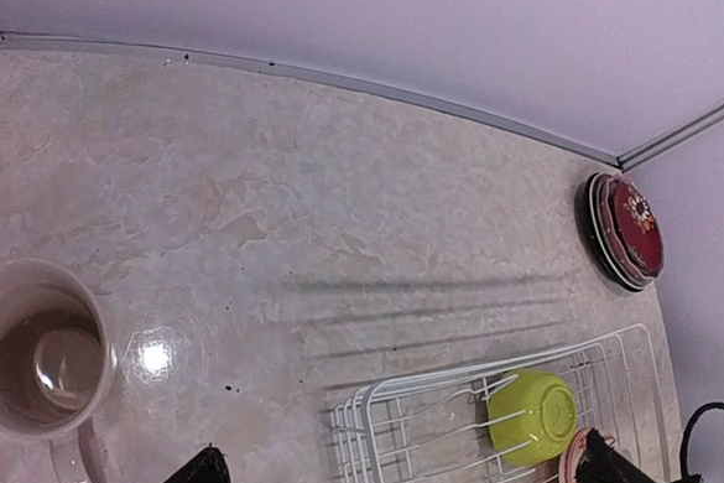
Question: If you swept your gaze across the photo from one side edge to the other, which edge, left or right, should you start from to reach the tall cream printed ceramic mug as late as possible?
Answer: right

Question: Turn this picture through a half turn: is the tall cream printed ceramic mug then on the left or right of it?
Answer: right

